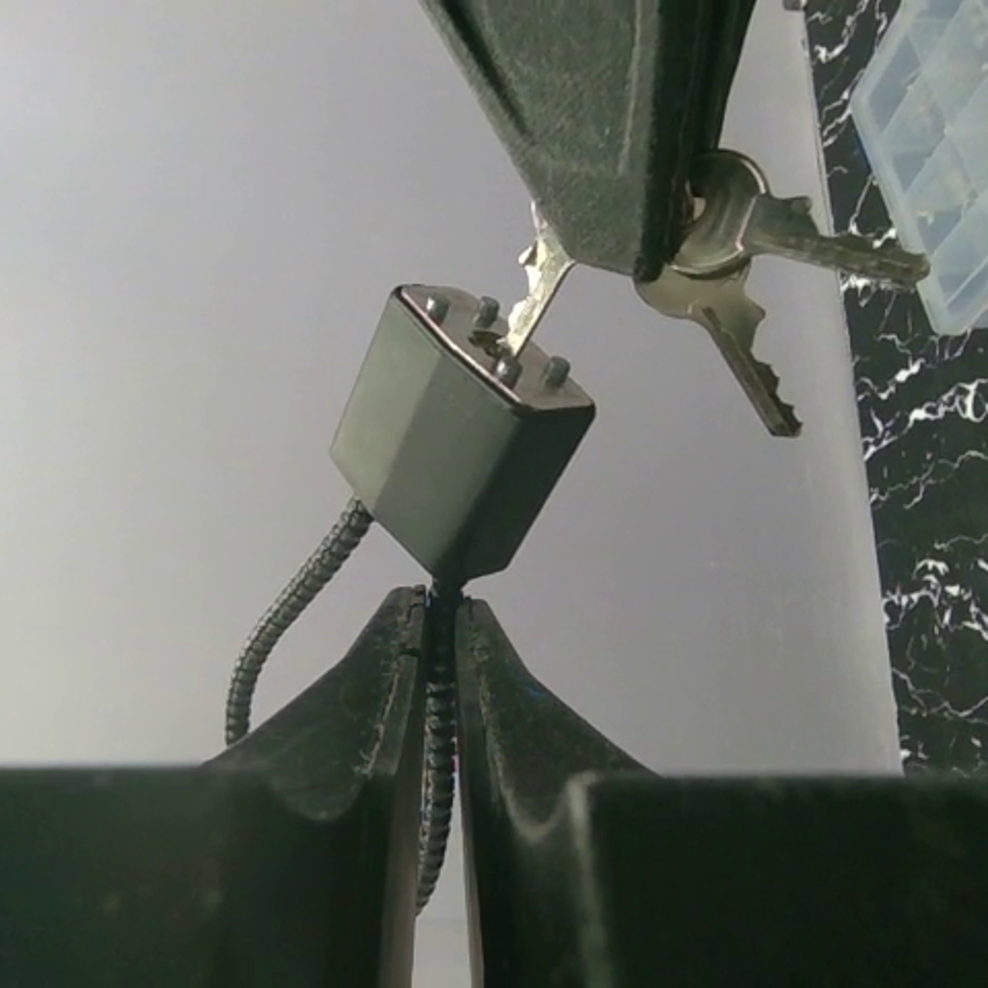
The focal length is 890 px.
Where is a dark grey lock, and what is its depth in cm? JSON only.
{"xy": [460, 433], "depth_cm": 11.8}
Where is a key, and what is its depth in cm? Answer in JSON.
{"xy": [709, 299], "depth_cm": 10.9}
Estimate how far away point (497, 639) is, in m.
0.12
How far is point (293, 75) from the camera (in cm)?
72.9
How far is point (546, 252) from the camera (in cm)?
11.7
